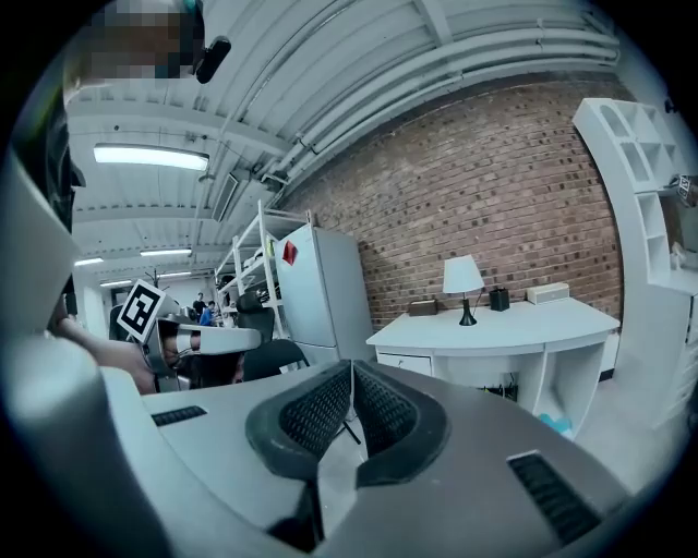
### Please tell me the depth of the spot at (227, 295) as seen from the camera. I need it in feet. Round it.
The distance between the camera and the spot at (227, 295) comes out to 12 feet.

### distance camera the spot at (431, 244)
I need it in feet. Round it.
The distance between the camera and the spot at (431, 244) comes out to 4 feet.

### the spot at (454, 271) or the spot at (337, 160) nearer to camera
In this photo, of the spot at (454, 271) and the spot at (337, 160), the one closer to the camera is the spot at (454, 271).

